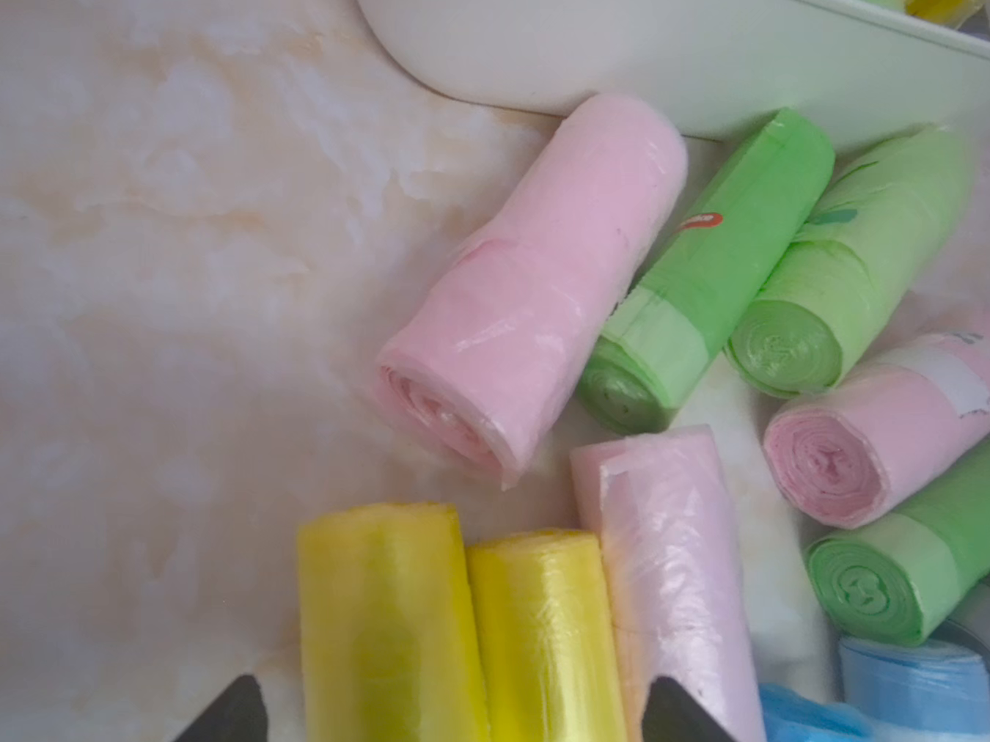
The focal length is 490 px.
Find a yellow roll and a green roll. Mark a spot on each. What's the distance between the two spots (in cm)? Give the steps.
Yellow roll: at (393, 680), depth: about 12.4 cm
Green roll: at (667, 331), depth: about 16.9 cm
Gap in the image plane: about 12.6 cm
Depth gap = 16.9 - 12.4 = 4.5 cm
Straight-line distance = sqrt(gap in the image plane^2 + depth gap^2) = sqrt(12.6^2 + 4.5^2) = 13.4 cm
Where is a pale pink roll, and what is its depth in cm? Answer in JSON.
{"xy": [481, 365], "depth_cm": 13.9}
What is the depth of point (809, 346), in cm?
19.3
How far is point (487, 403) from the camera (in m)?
0.138
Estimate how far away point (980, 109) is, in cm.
22.1
